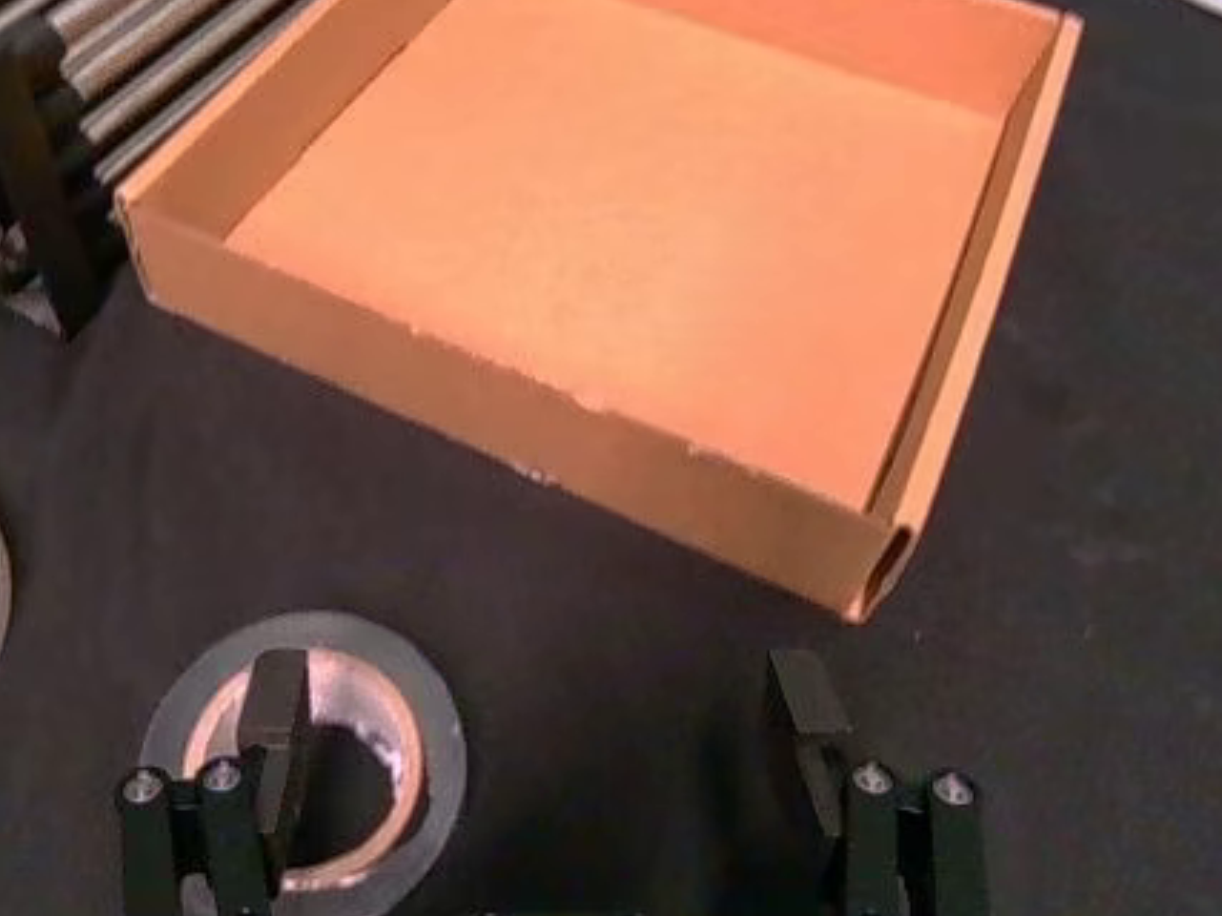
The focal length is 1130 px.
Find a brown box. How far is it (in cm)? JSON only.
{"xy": [636, 187], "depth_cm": 33.8}
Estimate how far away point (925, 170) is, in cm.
34.5
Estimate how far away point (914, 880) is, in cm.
14.8
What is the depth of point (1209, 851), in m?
0.219
